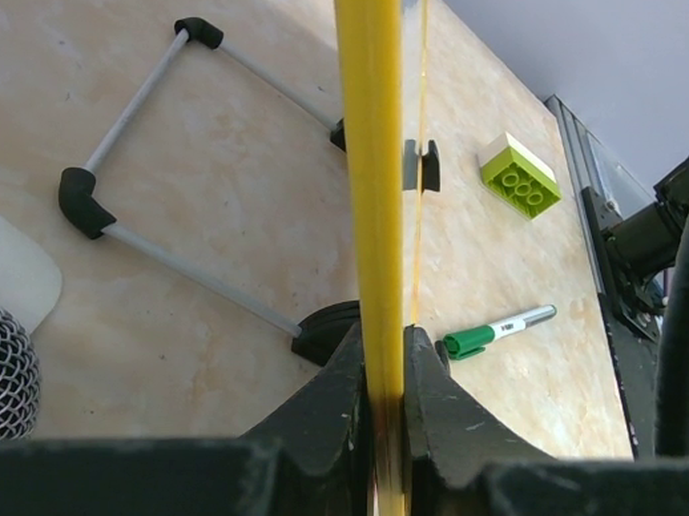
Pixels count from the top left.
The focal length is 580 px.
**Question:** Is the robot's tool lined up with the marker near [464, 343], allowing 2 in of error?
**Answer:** Nope.

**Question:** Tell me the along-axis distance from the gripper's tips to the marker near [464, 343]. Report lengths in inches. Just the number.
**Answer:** 3.3

